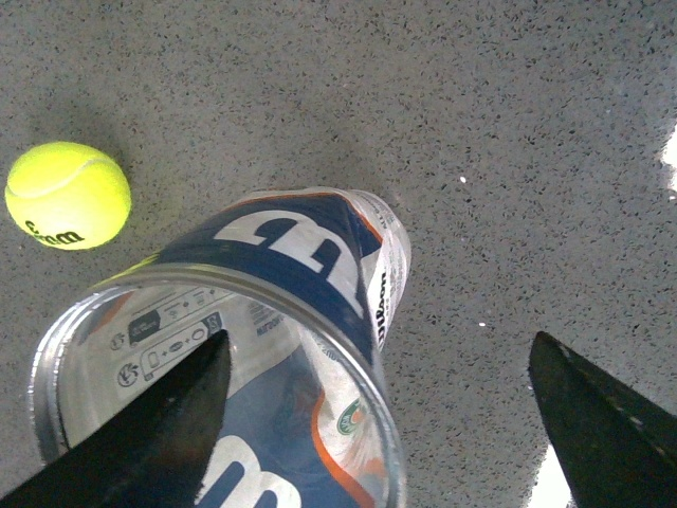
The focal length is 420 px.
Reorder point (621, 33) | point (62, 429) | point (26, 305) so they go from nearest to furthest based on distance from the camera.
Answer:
point (62, 429)
point (621, 33)
point (26, 305)

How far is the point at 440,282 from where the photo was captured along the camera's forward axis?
0.264 metres

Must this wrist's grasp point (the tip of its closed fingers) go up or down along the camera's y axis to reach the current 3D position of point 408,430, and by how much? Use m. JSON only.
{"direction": "down", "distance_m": 0.095}

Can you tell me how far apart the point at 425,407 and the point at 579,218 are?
0.500 ft

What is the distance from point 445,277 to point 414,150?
0.263 feet

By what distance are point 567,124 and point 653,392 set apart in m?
0.169

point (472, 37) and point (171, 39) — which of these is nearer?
point (472, 37)

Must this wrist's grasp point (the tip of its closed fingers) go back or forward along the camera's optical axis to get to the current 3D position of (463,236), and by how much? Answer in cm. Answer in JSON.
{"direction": "forward", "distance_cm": 15.4}

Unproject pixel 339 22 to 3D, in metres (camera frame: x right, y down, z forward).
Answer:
(0.001, -0.140, 0.248)

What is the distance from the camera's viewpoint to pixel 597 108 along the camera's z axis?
0.230 m

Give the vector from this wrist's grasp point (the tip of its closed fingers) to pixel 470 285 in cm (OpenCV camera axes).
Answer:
(7.3, -0.6, 15.9)

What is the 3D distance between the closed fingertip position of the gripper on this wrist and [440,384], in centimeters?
19.4

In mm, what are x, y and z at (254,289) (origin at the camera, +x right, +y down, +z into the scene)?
(-17, 6, 84)

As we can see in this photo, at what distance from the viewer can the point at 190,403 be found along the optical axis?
8.3cm

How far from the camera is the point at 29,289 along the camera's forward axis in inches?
13.12

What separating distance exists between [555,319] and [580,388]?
0.632ft

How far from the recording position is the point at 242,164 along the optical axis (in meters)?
0.276

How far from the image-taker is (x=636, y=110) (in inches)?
8.93

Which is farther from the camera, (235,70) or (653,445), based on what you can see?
(235,70)

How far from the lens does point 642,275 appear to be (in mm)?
241

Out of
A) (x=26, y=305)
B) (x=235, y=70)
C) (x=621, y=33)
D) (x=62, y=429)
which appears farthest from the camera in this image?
(x=26, y=305)

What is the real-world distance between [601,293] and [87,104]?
356mm

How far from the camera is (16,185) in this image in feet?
0.792

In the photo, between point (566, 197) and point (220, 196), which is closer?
point (566, 197)

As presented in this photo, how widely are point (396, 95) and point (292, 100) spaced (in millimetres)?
64

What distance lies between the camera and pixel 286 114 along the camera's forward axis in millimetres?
264

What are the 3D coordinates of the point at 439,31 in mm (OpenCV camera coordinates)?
(58, -130, 238)
